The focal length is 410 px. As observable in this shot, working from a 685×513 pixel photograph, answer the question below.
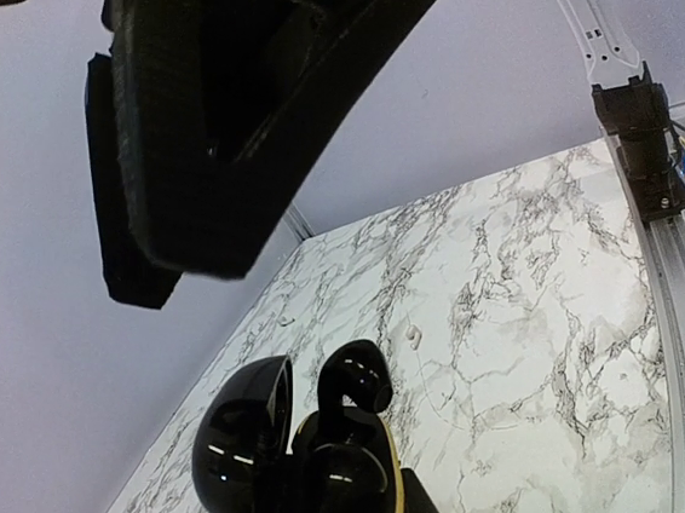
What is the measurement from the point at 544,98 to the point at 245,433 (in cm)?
72.3

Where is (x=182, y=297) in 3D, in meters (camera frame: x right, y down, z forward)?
(-0.313, 0.077, 0.752)

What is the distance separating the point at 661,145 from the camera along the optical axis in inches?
14.51

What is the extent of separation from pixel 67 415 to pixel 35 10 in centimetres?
80.4

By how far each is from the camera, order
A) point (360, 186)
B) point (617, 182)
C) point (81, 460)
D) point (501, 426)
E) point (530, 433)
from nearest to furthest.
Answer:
1. point (530, 433)
2. point (501, 426)
3. point (617, 182)
4. point (81, 460)
5. point (360, 186)

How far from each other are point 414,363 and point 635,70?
402 mm

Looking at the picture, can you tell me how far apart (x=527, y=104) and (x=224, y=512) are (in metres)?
0.74

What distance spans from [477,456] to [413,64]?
2.115 ft

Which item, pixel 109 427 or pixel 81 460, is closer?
pixel 81 460

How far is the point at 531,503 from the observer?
8.98 inches

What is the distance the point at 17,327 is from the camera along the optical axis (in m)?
0.50

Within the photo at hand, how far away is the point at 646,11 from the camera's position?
17.26 inches

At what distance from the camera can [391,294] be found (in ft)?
1.86

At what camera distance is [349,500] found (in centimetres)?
6.5

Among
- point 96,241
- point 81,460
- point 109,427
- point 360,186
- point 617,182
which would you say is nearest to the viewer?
point 617,182

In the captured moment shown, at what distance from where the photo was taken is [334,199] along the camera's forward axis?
0.95 metres

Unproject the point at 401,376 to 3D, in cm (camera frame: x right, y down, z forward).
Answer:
(6.3, 12.9, 42.2)

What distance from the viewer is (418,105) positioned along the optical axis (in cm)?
72.8

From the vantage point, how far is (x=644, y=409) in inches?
8.94

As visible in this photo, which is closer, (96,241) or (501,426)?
(501,426)

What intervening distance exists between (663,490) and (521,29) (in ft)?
2.15

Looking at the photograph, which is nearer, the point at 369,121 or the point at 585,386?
the point at 585,386

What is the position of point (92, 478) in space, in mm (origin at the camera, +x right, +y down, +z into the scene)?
(-417, 364, 520)
